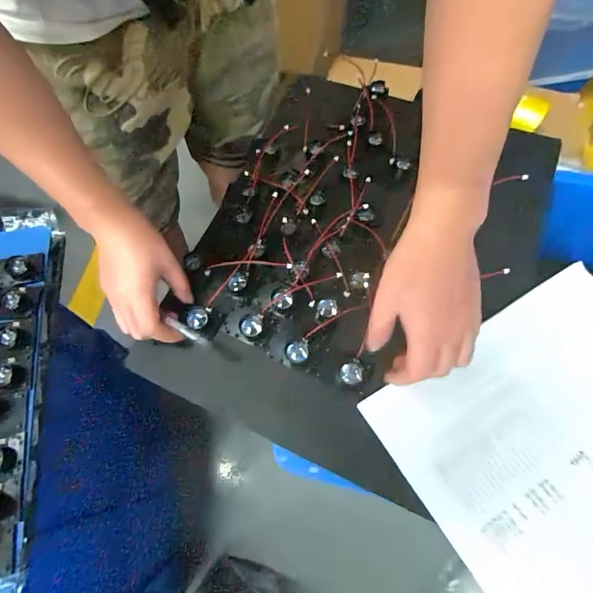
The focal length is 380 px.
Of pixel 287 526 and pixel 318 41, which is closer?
pixel 318 41

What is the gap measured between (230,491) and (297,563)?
211mm

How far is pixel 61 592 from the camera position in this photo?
0.412 meters

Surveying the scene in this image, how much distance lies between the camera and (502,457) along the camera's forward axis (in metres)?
0.372

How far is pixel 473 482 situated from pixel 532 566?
6.7cm

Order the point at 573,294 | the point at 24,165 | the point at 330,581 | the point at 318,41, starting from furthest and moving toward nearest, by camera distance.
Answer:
1. the point at 330,581
2. the point at 318,41
3. the point at 573,294
4. the point at 24,165

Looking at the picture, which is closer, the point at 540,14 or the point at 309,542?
the point at 540,14

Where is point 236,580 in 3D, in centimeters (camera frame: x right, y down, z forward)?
(-12.3, 55.0, 73.7)

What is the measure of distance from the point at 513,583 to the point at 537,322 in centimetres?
24.0

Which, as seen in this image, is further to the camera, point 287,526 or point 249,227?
point 287,526

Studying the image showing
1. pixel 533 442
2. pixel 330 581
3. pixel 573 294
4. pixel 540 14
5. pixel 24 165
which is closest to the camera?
pixel 540 14

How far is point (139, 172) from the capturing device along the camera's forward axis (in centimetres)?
50.2

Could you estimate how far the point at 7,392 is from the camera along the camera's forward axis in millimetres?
343

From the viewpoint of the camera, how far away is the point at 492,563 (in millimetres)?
333

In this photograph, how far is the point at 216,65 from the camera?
496 millimetres

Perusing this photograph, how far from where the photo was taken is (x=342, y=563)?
2.762 feet

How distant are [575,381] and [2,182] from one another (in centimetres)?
172.3

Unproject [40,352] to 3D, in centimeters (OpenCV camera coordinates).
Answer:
(-27.7, 5.9, 37.9)

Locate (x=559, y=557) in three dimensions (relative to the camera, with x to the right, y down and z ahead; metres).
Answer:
(0.208, 0.210, 0.335)

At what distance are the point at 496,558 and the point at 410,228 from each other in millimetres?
280

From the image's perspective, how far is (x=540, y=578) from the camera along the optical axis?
32.7 cm

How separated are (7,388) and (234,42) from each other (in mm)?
493

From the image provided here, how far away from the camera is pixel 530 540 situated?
0.342 m
